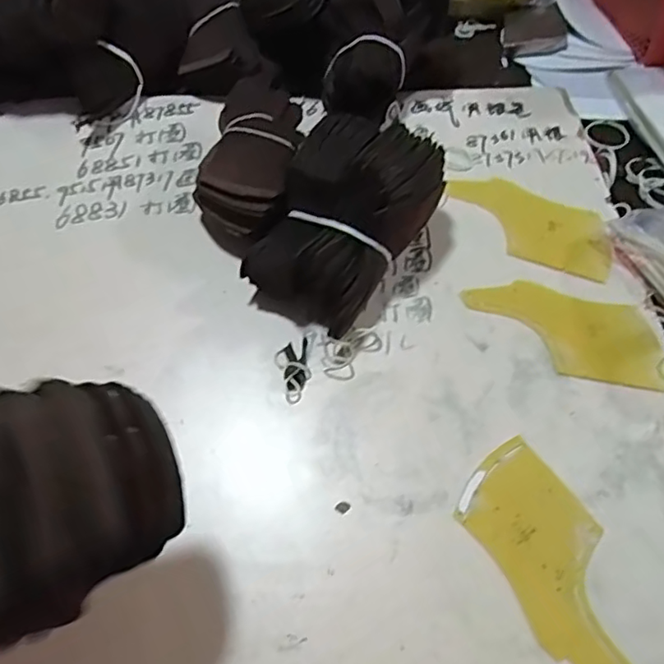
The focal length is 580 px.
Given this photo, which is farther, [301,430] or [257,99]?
[257,99]

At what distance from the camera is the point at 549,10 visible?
2.172 feet

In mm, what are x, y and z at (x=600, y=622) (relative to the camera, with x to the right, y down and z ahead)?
(154, 167, 331)

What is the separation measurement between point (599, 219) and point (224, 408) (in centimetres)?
35.4

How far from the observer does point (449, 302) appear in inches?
17.90

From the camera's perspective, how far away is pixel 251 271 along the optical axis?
435mm

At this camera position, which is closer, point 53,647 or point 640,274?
point 53,647

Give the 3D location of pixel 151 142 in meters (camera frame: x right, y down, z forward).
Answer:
(-0.175, -0.184, 0.559)

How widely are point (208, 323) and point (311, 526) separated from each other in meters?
0.175

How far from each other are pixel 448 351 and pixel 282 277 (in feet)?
0.448

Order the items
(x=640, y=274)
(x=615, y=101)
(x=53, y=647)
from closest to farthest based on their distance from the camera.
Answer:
(x=53, y=647)
(x=640, y=274)
(x=615, y=101)

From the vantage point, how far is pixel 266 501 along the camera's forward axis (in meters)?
0.373

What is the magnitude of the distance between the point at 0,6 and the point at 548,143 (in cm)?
51.5

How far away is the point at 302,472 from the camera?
1.256ft

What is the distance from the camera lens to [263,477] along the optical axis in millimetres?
381

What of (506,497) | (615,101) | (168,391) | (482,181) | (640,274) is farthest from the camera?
(615,101)

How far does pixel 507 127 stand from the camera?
1.866 feet

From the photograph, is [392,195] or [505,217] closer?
[392,195]

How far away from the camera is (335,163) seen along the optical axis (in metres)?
0.433

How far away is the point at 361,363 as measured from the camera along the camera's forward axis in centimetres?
42.6

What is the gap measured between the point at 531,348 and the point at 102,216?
1.237 ft

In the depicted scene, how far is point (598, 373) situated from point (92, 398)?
344 millimetres

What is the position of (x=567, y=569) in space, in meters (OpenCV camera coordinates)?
(0.142, 0.144, 0.348)
